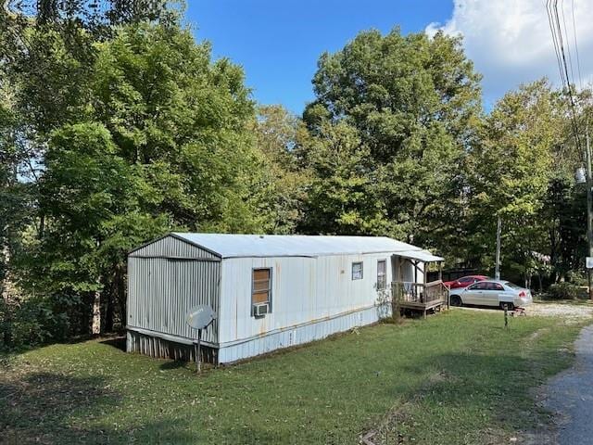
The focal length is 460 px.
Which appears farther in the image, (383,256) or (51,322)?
(383,256)

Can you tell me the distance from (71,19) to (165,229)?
893cm

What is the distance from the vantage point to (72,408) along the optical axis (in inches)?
278

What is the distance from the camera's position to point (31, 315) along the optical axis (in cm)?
536

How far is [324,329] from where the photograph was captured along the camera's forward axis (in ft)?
45.0

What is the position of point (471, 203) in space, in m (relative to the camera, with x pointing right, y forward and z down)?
(10.34, 27.11, -1.12)

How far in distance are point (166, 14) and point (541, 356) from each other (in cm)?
1026

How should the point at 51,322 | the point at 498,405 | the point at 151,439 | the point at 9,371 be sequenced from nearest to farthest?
1. the point at 151,439
2. the point at 498,405
3. the point at 51,322
4. the point at 9,371

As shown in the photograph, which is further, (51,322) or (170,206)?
(170,206)

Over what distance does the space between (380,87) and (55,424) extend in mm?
26501

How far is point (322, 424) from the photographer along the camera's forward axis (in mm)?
5891

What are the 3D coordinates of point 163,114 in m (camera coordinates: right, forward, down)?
(-4.36, 15.01, -3.54)

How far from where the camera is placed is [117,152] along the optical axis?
14.7 metres

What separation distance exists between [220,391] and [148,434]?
2.33 meters

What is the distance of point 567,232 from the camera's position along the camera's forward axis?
26.1 meters

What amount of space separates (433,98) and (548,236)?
10.9 m

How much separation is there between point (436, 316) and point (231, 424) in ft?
42.9

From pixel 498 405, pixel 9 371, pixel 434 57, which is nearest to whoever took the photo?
pixel 498 405

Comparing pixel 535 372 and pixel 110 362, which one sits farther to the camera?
pixel 110 362

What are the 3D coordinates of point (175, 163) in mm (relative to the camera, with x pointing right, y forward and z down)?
(-4261, 16141, -2073)

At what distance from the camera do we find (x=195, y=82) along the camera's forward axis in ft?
55.5

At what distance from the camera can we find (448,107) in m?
31.6

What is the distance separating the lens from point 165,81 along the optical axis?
1499 cm
